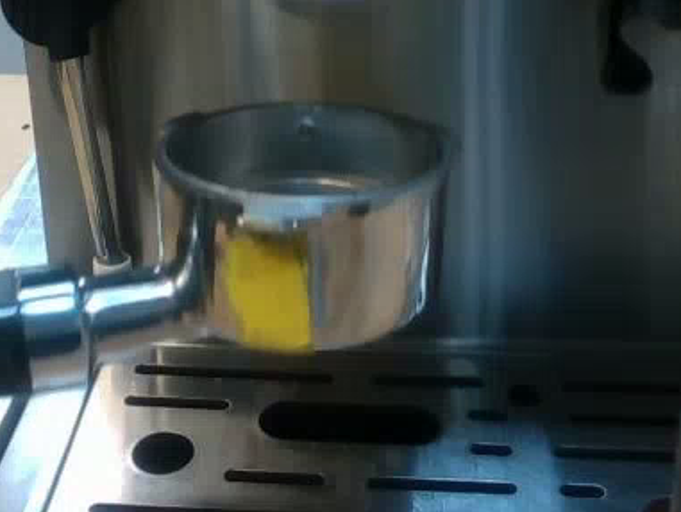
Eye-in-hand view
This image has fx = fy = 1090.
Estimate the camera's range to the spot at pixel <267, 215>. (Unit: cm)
It's about 22.7 cm away.

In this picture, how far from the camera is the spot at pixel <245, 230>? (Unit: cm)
22.9 cm from the camera.

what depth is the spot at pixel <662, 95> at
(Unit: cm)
The depth is 33.1 cm.

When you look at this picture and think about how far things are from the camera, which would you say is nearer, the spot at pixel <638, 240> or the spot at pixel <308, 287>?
Looks like the spot at pixel <308, 287>.

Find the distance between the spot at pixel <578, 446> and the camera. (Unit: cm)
33.3 cm or so.

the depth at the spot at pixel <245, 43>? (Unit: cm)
Approximately 32.6 cm.

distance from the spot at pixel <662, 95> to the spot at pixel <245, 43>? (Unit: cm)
Just about 12.4 cm.

